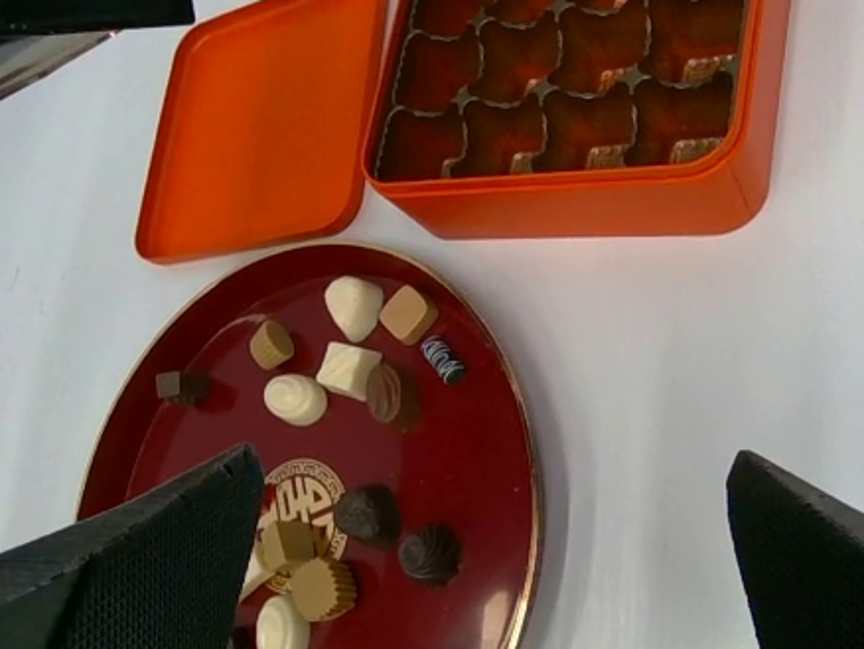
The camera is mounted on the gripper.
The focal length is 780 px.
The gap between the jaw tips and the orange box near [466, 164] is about 253 millimetres.
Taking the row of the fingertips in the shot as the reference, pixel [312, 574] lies below it.
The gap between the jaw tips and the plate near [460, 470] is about 220 millimetres.
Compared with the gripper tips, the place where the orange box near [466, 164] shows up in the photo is higher.
